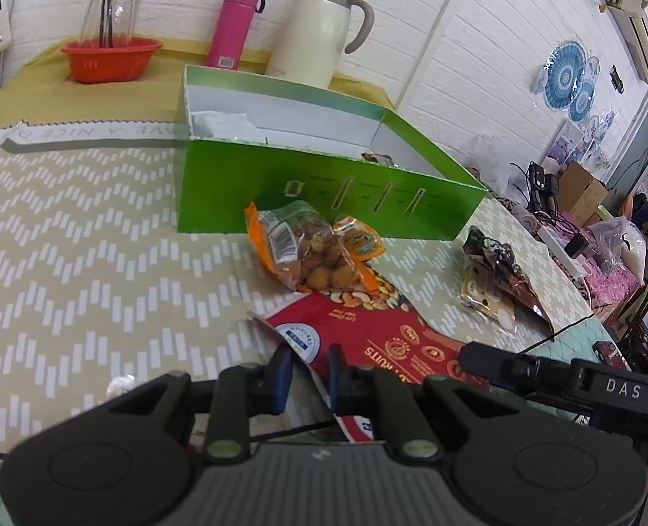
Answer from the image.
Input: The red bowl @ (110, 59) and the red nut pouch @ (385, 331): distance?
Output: 20.3 in.
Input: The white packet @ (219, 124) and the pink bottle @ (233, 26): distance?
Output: 14.0 in.
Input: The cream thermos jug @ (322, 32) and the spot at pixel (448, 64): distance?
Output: 17.2 in.
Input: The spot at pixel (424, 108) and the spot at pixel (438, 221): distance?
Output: 26.8 in.
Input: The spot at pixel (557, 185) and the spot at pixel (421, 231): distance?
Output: 46.2 in.
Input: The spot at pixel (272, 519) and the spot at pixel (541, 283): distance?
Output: 17.0 in.
